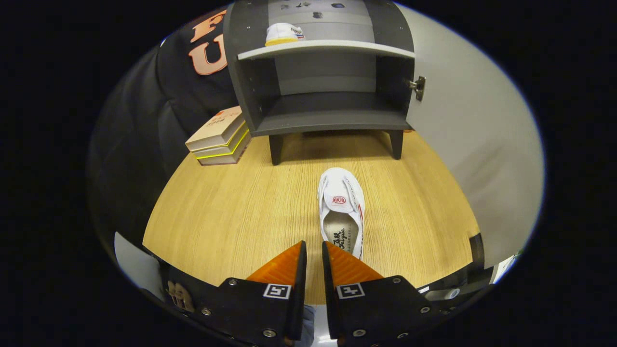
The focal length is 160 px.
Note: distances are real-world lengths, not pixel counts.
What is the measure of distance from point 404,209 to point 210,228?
1.254ft

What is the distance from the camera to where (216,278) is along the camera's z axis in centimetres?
18.2

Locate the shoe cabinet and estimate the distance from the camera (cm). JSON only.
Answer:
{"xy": [328, 72], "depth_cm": 39.9}

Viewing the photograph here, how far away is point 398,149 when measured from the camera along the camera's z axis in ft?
1.090

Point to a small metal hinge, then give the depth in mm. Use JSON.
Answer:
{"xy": [418, 86], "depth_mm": 184}

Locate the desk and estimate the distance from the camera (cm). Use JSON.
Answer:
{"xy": [231, 212], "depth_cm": 28.6}

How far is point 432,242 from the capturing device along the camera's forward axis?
19.6cm

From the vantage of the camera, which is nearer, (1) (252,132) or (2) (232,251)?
(2) (232,251)

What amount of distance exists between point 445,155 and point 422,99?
0.403ft

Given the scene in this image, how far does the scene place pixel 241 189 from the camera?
32.9 cm

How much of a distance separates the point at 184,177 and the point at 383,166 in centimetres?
58.6

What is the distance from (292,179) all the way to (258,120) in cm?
16.1

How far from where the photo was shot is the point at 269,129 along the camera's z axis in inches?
10.76

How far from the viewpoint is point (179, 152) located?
0.687 meters

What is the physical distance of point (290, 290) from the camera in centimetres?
6.2

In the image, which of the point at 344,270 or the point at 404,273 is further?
the point at 404,273

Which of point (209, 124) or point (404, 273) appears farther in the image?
point (209, 124)

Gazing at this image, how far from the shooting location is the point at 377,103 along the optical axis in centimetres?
34.2

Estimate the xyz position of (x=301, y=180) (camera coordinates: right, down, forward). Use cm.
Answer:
(-2.3, 0.2, 33.1)

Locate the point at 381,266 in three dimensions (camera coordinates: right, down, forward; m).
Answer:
(0.102, 0.150, 0.188)

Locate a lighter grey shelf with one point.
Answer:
(328, 48)
